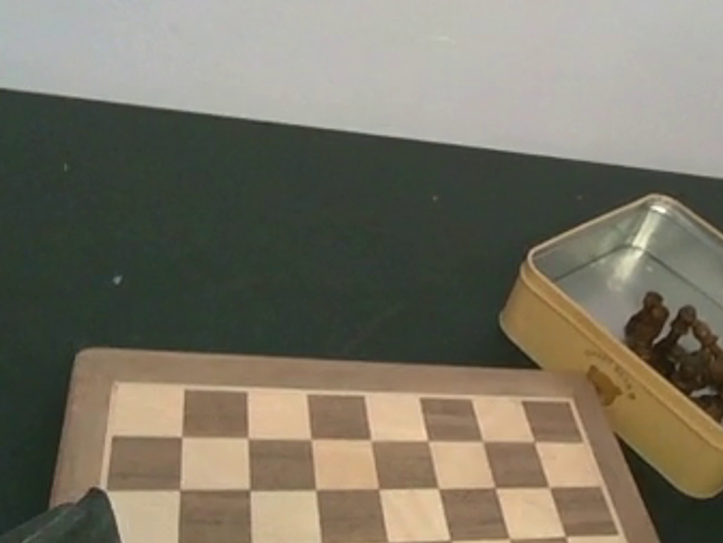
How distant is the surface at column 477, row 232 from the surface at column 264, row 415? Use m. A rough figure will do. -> 0.26
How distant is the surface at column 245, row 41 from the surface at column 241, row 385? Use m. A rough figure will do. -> 0.32
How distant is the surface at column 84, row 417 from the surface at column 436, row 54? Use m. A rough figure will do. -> 0.42
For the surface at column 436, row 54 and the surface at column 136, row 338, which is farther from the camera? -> surface at column 436, row 54
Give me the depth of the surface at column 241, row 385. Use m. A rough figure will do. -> 0.45
